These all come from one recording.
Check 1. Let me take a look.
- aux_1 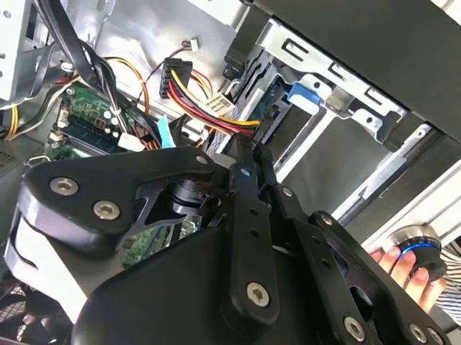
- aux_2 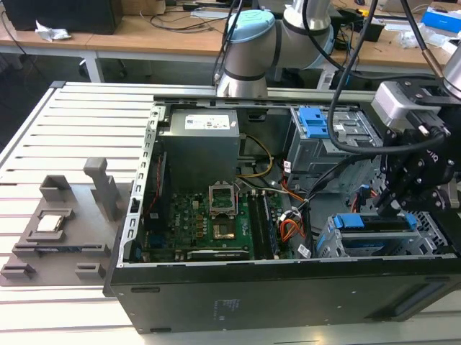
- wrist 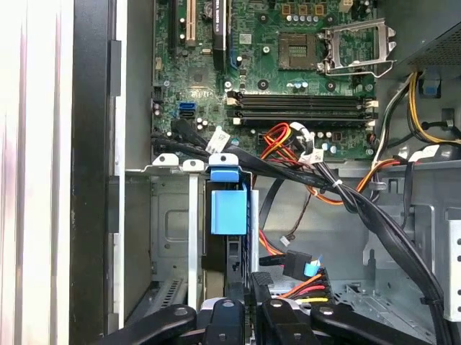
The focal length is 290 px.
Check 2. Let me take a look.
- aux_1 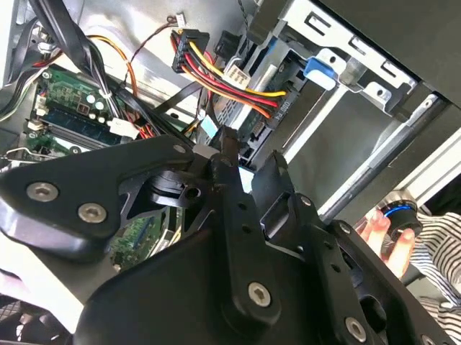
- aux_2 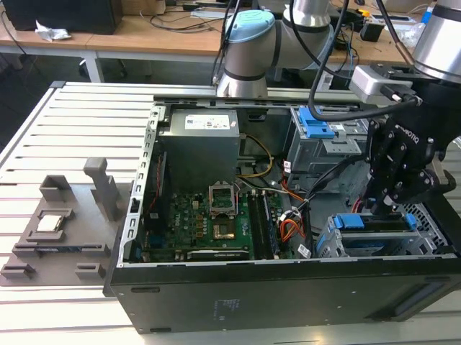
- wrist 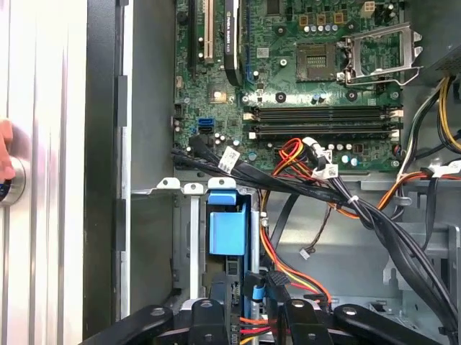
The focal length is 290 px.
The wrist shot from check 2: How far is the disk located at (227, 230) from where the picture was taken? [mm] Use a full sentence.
Relative to the camera, the disk located at (227, 230) sits at a depth of 176 millimeters.

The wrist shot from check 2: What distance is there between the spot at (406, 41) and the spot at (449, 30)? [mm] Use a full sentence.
Between the spot at (406, 41) and the spot at (449, 30), the distance is 46 millimeters.

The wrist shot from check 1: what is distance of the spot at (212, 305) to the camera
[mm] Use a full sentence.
The image puts the spot at (212, 305) at a depth of 113 millimeters.

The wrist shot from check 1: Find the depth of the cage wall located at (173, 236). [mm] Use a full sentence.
The range from the camera to the cage wall located at (173, 236) is 321 millimeters.

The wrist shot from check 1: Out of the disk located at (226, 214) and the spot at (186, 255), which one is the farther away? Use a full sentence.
Looking at the disk located at (226, 214) and the spot at (186, 255), the one further back is the spot at (186, 255).

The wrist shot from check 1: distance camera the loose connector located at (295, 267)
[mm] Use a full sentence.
The depth of the loose connector located at (295, 267) is 155 millimeters.

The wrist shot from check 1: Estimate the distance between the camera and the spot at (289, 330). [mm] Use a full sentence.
From the look of it, the spot at (289, 330) is 91 millimeters from the camera.

